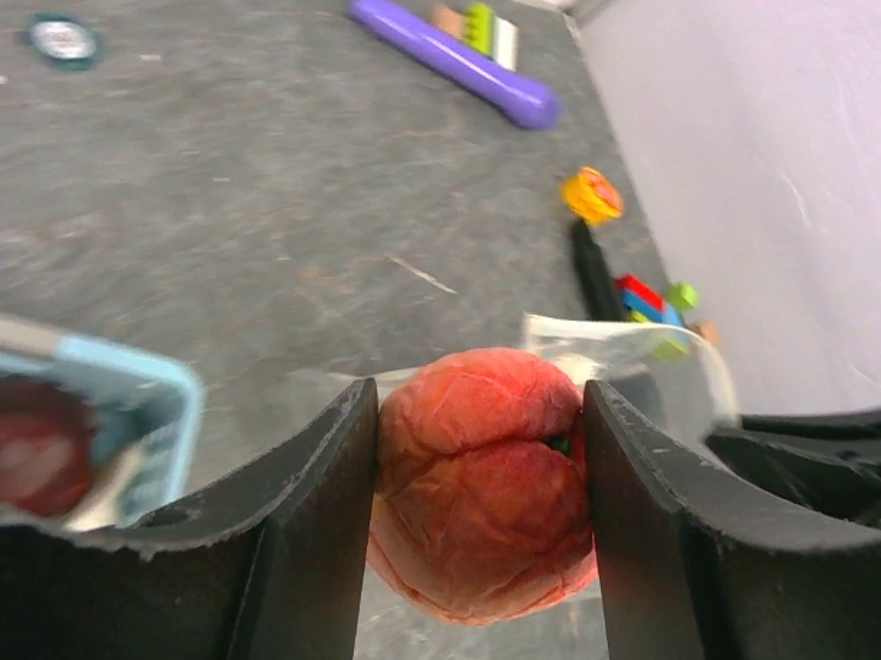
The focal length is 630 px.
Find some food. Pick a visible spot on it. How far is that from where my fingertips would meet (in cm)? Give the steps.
Where the fingertips would meet: pixel (484, 394), depth ≈ 14.9 cm
Food: pixel (480, 539), depth ≈ 11.9 cm
Forward = object depth - fingertip depth = 11.9 - 14.9 = -3.0 cm
Right of the fingertips ≈ 0.0 cm
Down from the fingertips ≈ 2.4 cm
Straight-line distance = √(forward² + right² + down²) = √((-3.0)² + 0.0² + 2.4²) = 3.8 cm
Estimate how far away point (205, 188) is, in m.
0.43
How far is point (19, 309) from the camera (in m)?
0.34
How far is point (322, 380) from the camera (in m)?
0.45
